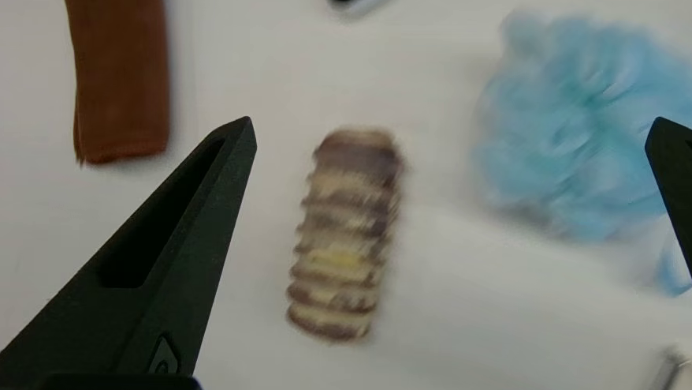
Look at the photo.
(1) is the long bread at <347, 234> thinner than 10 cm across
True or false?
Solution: True
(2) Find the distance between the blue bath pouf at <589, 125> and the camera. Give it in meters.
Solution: About 0.293 m.
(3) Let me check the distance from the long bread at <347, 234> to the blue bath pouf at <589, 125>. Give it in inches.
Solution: Approximately 7.0 in.
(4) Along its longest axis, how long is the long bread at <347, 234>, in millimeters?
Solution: I'd put the long bread at <347, 234> at 153 mm.
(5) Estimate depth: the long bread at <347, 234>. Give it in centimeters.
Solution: About 36.3 cm.
